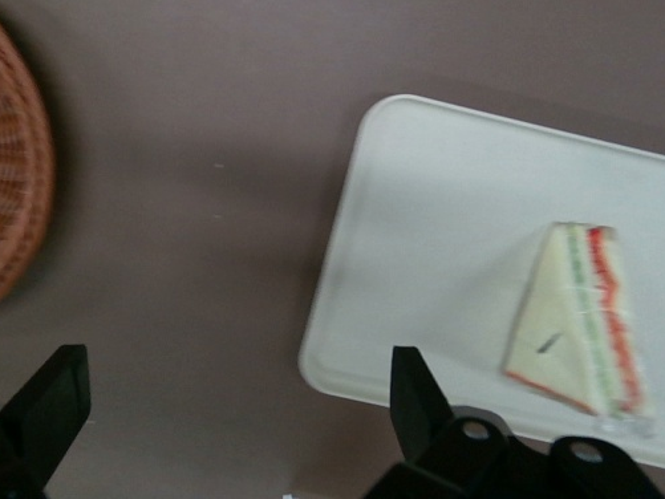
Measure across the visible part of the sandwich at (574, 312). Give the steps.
Physical size ≈ 14.1 cm
Edges: (574, 224), (574, 406)
Size in the image = 406 - 224 = 182 px
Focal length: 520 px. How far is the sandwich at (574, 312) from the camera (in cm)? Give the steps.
Distance from the camera = focal length * physical size / size in the image = 520 * 14.1 / 182 = 40.3 cm
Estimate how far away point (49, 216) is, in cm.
43.6
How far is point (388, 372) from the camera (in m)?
0.457
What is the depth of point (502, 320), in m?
0.442
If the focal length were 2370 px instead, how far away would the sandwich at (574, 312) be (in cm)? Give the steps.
Distance from the camera = focal length * physical size / size in the image = 2370 * 14.1 / 182 = 183.6 cm
